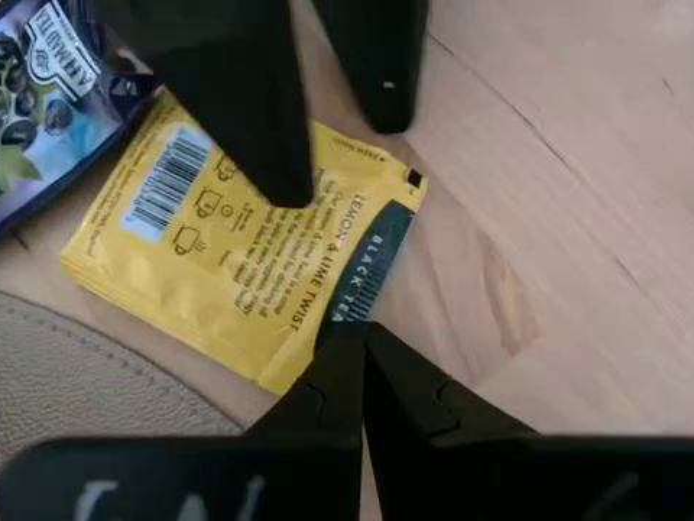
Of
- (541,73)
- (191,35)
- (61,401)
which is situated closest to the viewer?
(191,35)

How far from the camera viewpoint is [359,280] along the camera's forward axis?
4.34 inches

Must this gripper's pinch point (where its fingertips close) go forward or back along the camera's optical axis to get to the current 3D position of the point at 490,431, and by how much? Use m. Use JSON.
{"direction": "back", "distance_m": 0.050}

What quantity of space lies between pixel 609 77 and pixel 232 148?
10.5 cm

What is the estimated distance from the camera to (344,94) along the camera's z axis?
0.123m

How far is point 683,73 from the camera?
12.9cm

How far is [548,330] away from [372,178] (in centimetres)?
5.5

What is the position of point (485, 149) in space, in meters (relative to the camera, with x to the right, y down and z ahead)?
(0.035, -0.028, 0.122)

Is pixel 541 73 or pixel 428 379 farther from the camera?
pixel 541 73

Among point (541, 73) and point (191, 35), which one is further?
point (541, 73)

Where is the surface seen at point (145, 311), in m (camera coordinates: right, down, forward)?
(-0.047, 0.012, 0.106)

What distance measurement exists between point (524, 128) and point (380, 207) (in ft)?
0.145

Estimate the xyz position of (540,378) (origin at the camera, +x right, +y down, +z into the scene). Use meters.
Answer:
(0.044, 0.027, 0.110)

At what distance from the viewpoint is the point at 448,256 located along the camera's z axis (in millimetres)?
115

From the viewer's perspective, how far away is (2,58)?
11.6 cm

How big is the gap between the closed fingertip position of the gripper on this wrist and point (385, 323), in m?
0.008

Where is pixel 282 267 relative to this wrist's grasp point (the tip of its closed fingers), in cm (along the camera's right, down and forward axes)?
(-1.9, -1.9, 0.0)

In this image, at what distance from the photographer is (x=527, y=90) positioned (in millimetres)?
126

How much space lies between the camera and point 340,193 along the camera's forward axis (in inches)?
4.52

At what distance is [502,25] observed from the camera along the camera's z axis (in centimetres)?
13.0

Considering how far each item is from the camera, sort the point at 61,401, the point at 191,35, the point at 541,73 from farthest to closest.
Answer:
the point at 541,73, the point at 61,401, the point at 191,35

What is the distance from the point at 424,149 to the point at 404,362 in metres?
0.061

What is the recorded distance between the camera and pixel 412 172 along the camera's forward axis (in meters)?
0.118

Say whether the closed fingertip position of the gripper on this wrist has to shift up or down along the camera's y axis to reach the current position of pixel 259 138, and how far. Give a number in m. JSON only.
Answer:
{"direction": "up", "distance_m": 0.042}

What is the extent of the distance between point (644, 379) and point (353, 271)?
7.1cm

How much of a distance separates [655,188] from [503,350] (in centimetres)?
5.7

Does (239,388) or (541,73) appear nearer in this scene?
(239,388)
